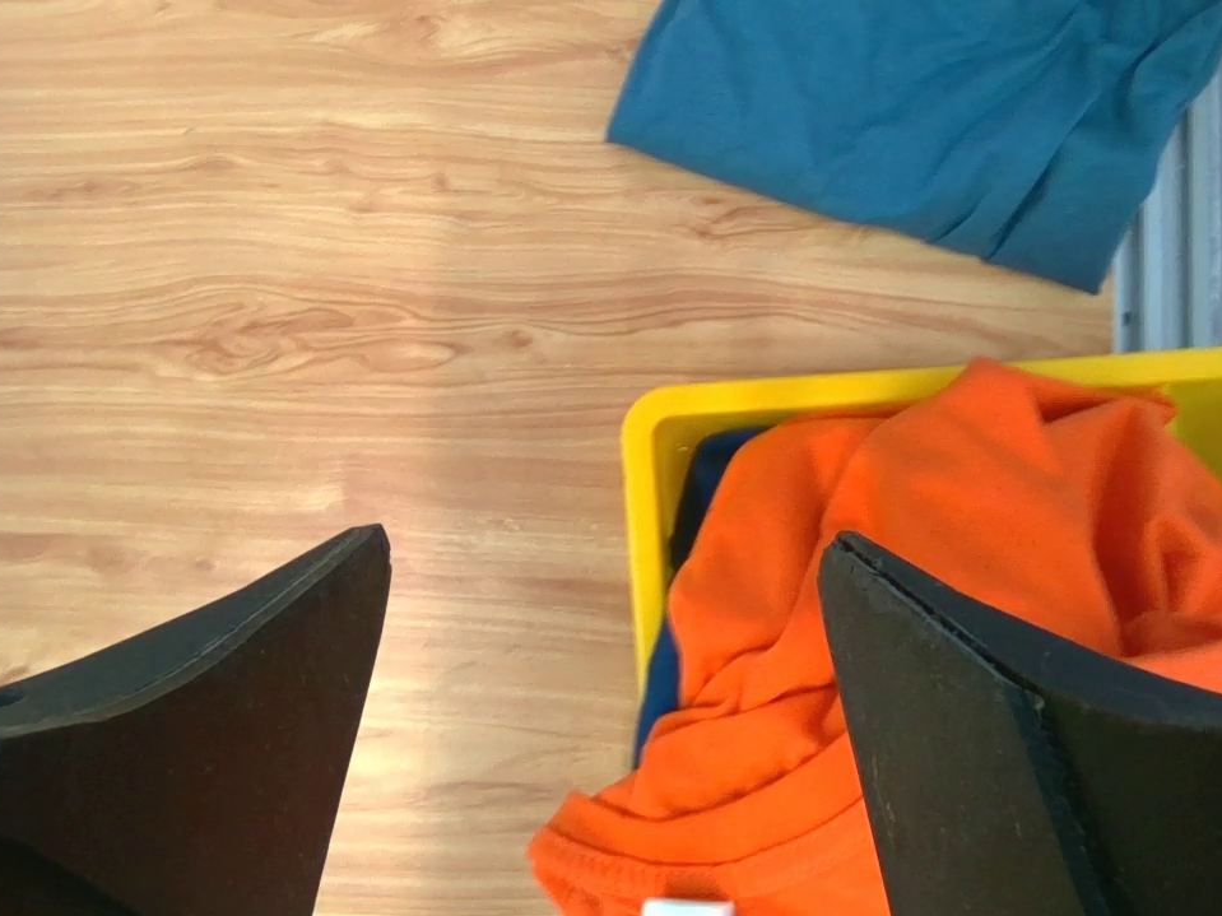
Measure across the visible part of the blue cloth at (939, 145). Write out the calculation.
Actual size ≈ 20.8 cm
Edges: (627, 145), (1162, 145)
Size in pixels = 1162 - 627 = 535 px
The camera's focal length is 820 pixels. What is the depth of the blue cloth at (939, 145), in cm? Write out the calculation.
Distance = focal length · actual size / size in pixels = 820 · 20.8 / 535 = 31.9 cm
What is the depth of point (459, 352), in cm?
38.1
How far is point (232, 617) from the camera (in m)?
0.103
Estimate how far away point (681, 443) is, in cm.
33.3
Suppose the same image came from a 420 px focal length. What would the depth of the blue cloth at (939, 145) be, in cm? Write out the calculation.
Distance = focal length · actual size / size in pixels = 420 · 20.8 / 535 = 16.3 cm
